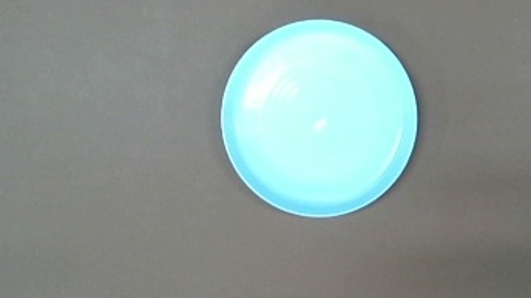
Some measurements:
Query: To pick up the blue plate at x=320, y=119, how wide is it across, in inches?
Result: around 7.4 inches
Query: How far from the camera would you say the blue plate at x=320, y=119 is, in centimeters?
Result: around 57.9 centimeters
